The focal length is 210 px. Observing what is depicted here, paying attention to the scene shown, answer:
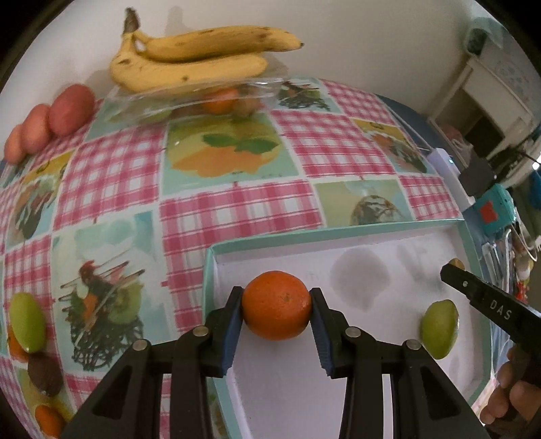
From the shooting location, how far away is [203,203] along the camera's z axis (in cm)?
14.6

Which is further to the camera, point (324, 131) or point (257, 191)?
point (324, 131)

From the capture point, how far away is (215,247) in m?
0.12

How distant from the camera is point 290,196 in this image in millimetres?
162

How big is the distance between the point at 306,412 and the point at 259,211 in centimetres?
15.0

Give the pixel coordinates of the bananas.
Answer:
[196,55]

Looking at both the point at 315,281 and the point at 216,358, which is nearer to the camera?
the point at 216,358

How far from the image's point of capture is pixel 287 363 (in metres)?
0.12

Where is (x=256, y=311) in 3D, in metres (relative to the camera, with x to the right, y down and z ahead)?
(-0.009, 0.036, 0.096)

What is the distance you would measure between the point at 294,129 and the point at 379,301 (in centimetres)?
18.8

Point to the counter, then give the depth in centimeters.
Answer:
[237,209], 14.9 centimeters

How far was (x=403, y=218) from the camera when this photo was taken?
0.612 ft

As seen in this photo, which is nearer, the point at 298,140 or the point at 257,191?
the point at 257,191

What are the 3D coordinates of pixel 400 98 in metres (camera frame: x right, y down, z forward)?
(0.310, -0.341, 0.353)

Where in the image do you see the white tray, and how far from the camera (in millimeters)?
[372, 233], 150 millimeters

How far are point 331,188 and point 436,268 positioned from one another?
0.15 meters

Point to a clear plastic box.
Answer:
(203, 100)

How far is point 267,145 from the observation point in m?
0.18

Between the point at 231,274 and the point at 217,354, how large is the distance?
66 mm

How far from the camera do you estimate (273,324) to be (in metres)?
0.10

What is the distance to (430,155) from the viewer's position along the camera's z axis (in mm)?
260
